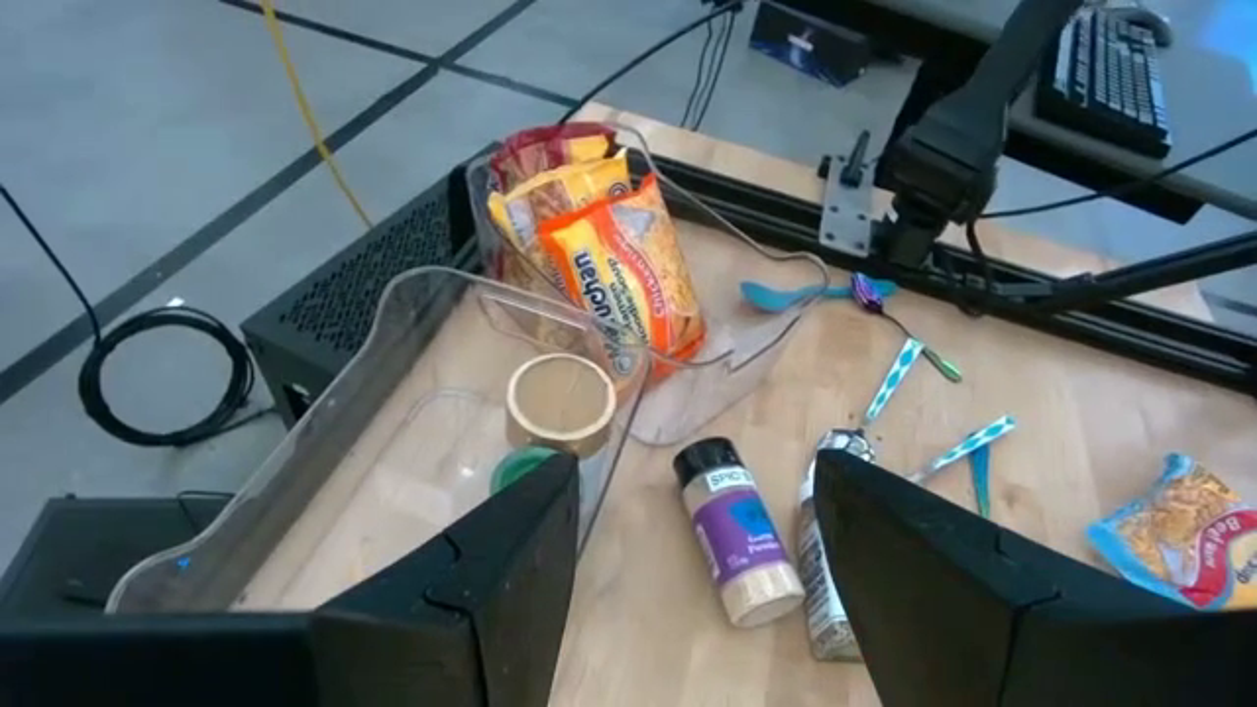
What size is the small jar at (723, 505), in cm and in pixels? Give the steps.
Physical size ≈ 11.5 cm
Opposite edges: (697, 443), (773, 620)
Apparent size = √((773 - 697)² + (620 - 443)²) = 193 px
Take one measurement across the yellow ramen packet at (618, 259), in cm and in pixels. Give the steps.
Physical size ≈ 12.0 cm
Opposite edges: (593, 202), (660, 353)
Apparent size = √((660 - 593)² + (353 - 202)²) = 165 px
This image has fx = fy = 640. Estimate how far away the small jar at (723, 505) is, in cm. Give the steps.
Distance = focal length × physical size / apparent size = 640 × 11.5 / 193 = 38.1 cm
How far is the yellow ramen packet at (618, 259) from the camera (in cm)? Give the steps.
Distance = focal length × physical size / apparent size = 640 × 12.0 / 165 = 46.5 cm
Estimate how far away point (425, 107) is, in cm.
226.6
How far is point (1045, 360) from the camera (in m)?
0.594
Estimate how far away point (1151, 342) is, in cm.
61.2
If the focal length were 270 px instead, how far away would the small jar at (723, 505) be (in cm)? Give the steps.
Distance = focal length × physical size / apparent size = 270 × 11.5 / 193 = 16.1 cm
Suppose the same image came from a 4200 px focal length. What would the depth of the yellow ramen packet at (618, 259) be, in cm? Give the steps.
Distance = focal length × physical size / apparent size = 4200 × 12.0 / 165 = 305.5 cm
